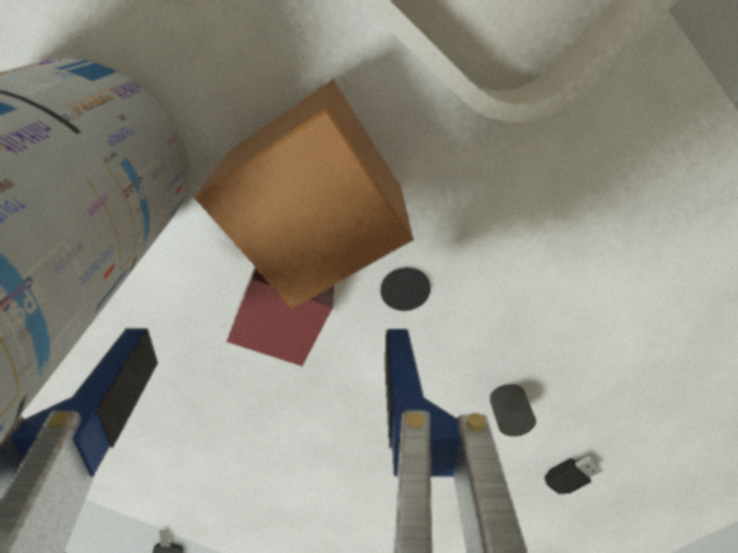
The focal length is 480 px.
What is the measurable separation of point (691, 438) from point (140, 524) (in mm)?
334

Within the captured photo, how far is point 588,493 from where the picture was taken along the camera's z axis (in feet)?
0.963

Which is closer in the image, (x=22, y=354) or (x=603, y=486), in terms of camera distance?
(x=22, y=354)

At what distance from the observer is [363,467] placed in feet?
0.900

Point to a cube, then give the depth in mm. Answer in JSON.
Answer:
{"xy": [278, 321], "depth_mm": 179}

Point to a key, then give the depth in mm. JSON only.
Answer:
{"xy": [166, 543], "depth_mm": 305}

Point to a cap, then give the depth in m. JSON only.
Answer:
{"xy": [512, 411], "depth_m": 0.228}

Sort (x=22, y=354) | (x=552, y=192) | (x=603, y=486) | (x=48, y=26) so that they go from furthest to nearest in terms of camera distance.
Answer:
(x=603, y=486)
(x=552, y=192)
(x=48, y=26)
(x=22, y=354)

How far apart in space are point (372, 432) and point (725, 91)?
216 mm

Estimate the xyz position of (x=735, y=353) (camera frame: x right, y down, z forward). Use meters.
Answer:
(0.182, 0.038, 0.237)

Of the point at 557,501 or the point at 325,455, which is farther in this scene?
the point at 557,501

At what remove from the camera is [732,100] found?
17.4cm

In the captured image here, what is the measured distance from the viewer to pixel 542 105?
146 mm

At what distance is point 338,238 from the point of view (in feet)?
0.475

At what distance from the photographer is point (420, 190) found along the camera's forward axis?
187 mm

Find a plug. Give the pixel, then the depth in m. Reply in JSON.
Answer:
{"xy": [571, 474], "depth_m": 0.270}

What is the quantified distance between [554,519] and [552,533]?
1.7 cm

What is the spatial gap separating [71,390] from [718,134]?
1.004 feet

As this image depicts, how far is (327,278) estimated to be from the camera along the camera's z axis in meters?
0.152

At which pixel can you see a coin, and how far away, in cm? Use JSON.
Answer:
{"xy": [405, 288], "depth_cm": 20.9}

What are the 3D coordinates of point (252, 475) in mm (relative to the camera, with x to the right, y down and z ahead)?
(-67, 115, 276)

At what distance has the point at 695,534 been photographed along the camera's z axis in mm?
321
